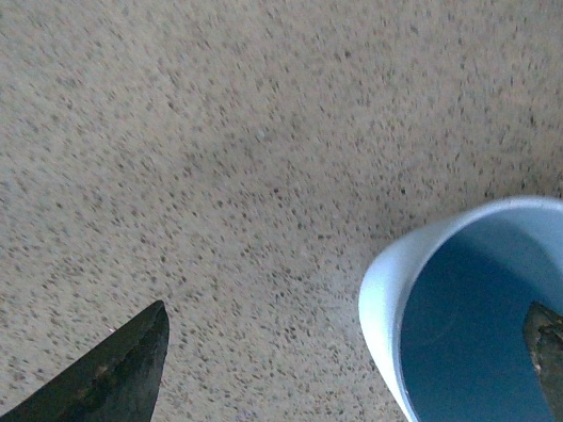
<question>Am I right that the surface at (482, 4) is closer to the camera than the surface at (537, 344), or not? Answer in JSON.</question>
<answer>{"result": false}</answer>
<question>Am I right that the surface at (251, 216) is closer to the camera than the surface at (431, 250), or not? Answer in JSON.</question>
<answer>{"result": false}</answer>
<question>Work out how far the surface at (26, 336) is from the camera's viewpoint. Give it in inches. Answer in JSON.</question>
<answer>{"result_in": 8.1}</answer>
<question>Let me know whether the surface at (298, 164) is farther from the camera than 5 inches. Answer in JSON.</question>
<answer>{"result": true}</answer>
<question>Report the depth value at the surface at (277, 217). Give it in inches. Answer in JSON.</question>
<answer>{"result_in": 8.4}</answer>
